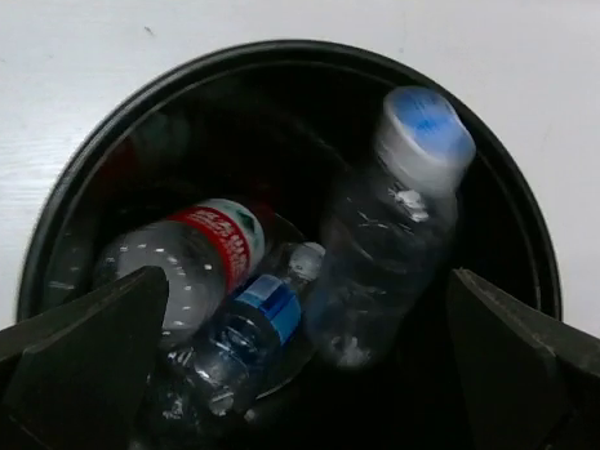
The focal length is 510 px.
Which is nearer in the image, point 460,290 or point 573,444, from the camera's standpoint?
point 573,444

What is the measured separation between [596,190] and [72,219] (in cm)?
61.2

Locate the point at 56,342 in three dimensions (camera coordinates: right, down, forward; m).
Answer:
(-0.044, 0.021, 0.092)

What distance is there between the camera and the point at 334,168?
1.063 feet

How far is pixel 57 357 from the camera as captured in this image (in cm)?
9.3

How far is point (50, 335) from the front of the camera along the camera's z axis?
94 millimetres

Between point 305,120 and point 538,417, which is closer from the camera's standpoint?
point 538,417

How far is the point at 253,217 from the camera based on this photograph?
347 millimetres

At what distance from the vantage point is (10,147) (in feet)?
1.410

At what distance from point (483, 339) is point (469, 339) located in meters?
0.012

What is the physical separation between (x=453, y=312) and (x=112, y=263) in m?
0.180

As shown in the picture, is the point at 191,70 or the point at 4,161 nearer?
the point at 191,70

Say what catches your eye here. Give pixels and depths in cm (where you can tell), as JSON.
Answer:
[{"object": "blue-label bottle", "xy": [243, 328], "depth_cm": 32.4}, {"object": "red-label bottle", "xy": [200, 246], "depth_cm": 27.7}, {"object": "pale cap", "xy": [427, 138]}]

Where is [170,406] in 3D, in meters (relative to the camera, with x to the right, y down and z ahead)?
(-0.070, 0.099, 0.279)

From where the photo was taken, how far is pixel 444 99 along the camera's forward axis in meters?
0.233

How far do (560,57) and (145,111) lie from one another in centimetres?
58.9

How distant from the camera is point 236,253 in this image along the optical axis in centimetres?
30.4

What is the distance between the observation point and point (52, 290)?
18.9 cm
